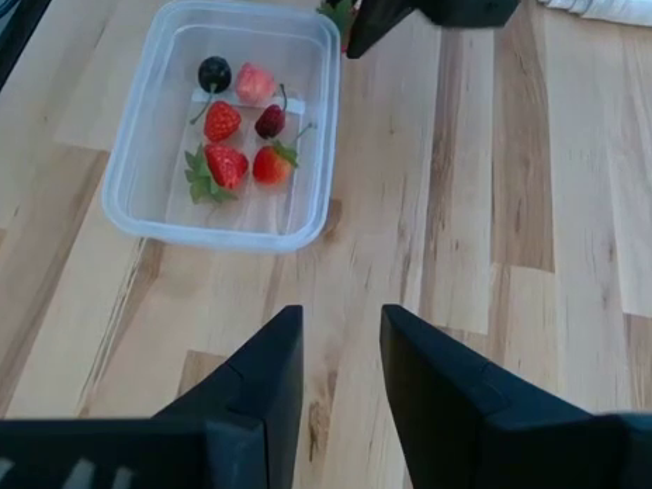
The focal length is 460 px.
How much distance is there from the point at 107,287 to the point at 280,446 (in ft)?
0.78

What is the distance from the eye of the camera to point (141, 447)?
3.4cm

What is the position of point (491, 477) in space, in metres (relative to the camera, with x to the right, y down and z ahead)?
(0.020, 0.029, 0.057)

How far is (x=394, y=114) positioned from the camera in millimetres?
334

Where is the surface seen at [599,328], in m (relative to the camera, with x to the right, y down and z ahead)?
(0.173, 0.053, 0.297)

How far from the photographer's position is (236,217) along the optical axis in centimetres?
29.5

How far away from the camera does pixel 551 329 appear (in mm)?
293

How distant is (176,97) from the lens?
0.32 meters

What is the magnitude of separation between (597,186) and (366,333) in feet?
0.66

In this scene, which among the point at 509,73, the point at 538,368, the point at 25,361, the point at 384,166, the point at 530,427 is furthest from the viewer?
the point at 509,73

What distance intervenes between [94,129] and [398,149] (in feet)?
0.69

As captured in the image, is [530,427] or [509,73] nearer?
[530,427]

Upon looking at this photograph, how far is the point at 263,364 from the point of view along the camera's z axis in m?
0.07

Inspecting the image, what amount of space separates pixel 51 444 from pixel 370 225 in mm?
275

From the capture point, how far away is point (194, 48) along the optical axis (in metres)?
0.33

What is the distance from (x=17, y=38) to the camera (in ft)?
1.07

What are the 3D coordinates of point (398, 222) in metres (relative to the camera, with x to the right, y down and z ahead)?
(0.047, -0.014, 0.306)

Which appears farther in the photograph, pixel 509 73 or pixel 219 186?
pixel 509 73

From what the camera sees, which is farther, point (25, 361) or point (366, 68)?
point (366, 68)

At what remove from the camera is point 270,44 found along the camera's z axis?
1.073 ft

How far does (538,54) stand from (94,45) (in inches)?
13.50

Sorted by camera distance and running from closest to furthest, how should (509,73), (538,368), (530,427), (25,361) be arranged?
(530,427), (25,361), (538,368), (509,73)

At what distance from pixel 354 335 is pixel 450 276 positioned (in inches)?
2.91
